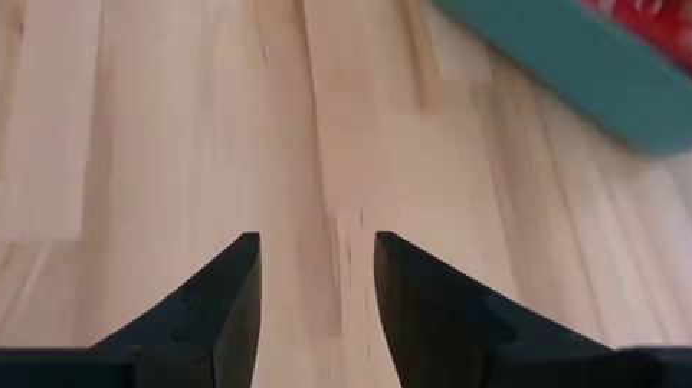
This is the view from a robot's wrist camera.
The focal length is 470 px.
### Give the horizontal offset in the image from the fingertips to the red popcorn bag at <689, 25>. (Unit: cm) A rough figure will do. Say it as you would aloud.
Twenty-three centimetres right

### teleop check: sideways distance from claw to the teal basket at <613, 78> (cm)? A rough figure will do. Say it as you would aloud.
Twenty centimetres right

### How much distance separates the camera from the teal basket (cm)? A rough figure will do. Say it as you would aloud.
Twenty-nine centimetres

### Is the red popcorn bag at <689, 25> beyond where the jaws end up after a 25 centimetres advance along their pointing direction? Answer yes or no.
No

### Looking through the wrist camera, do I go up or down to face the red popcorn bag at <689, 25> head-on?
Up

